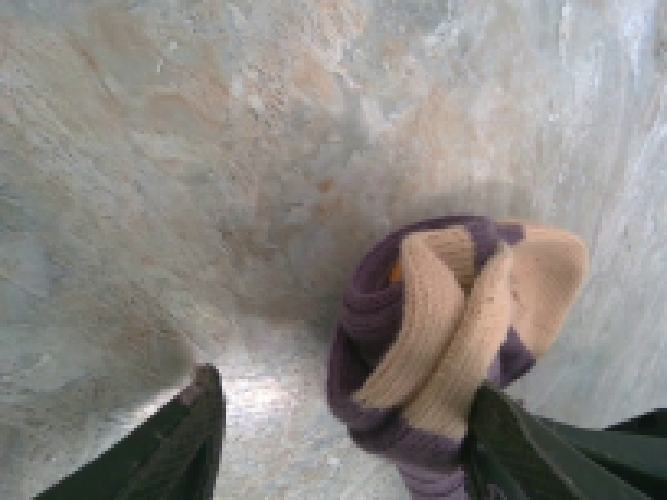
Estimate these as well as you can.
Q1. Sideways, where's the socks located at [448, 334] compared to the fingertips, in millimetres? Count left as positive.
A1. -25

